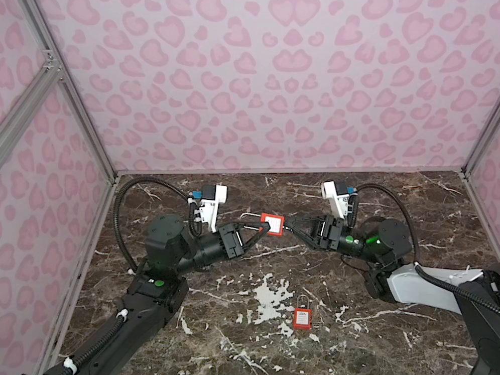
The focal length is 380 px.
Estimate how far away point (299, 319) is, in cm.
89.2
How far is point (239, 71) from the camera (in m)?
1.005
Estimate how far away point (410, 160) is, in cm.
125.0
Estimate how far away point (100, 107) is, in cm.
107.9
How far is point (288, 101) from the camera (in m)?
1.074
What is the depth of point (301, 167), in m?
1.263
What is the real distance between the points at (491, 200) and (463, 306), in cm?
79.2
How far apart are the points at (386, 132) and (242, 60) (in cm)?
49.0
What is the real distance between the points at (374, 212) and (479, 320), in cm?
64.2
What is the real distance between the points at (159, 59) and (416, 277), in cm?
80.6
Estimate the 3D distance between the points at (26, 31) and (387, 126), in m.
0.969
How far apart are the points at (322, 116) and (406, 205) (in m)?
0.372
